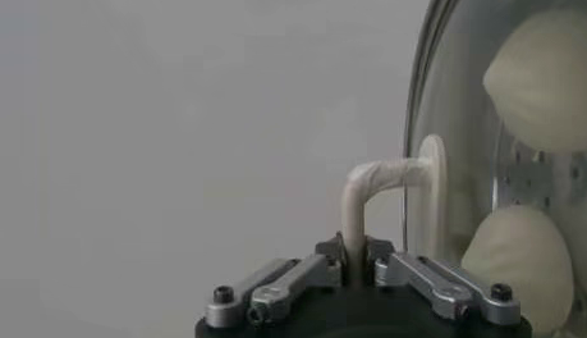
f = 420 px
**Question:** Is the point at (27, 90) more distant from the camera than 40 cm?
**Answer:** yes

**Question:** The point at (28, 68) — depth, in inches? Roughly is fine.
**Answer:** About 20 in from the camera.

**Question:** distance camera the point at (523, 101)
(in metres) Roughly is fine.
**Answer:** Somewhere near 0.23 m.

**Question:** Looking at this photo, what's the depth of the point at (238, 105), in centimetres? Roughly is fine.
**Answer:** I'd estimate 52 cm.

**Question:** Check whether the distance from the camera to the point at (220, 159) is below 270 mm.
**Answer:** no

